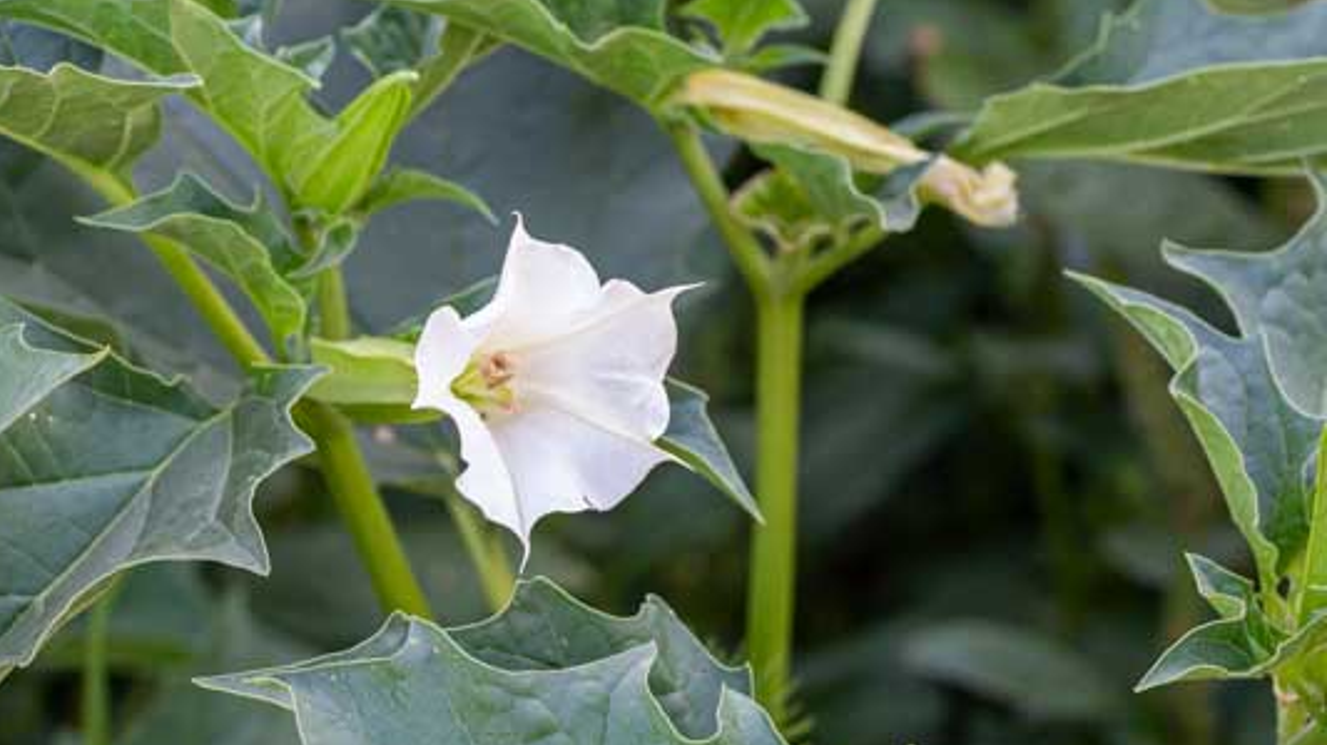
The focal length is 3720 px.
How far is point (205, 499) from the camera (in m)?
0.561
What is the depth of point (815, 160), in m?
0.611
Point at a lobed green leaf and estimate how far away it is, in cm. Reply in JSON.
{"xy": [23, 569], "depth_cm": 56.1}
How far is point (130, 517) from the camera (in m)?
0.568
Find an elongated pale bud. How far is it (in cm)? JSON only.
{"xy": [847, 140], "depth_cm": 63.2}
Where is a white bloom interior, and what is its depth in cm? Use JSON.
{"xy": [551, 384], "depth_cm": 57.8}
